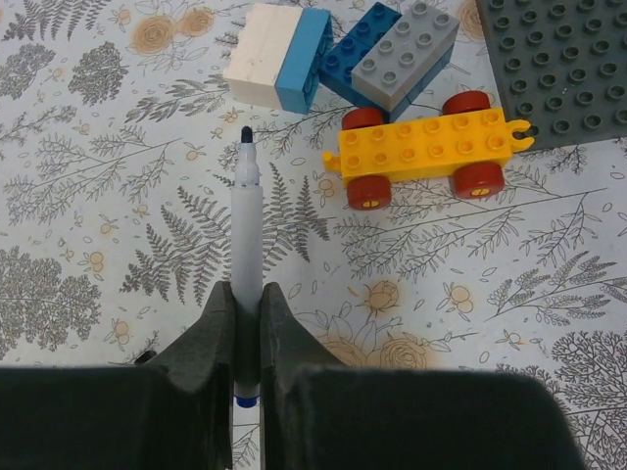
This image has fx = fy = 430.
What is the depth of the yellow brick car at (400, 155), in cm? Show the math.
True size: about 12.3 cm
Edges: (325, 167), (527, 136)
Size in pixels = sqrt((527 - 325)^2 + (167 - 136)^2) = 204 px
Depth = focal length * true size / size in pixels = 430 * 12.3 / 204 = 25.9 cm
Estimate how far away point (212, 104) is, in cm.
33.3
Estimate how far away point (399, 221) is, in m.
0.273
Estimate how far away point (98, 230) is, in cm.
33.2
